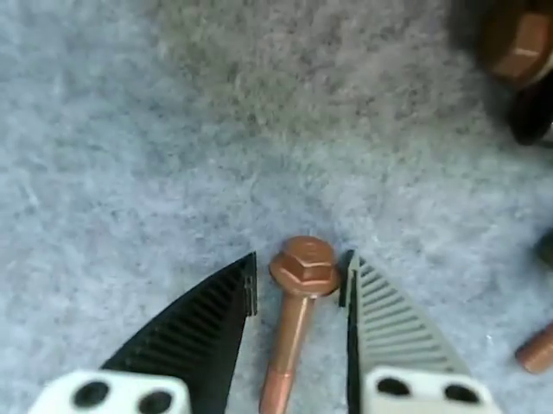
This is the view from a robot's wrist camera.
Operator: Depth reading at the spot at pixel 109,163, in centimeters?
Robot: 10.4 cm.
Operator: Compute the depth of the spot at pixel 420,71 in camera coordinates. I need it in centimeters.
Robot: 9.5 cm.
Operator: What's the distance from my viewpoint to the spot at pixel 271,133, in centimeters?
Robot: 10.1 cm.
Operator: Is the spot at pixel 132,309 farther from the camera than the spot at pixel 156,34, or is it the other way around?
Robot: The spot at pixel 132,309.
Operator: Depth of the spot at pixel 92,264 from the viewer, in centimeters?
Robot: 11.6 cm.
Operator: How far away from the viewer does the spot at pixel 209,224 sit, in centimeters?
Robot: 11.1 cm.
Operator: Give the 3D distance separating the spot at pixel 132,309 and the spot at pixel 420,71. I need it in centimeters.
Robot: 10.7 cm.
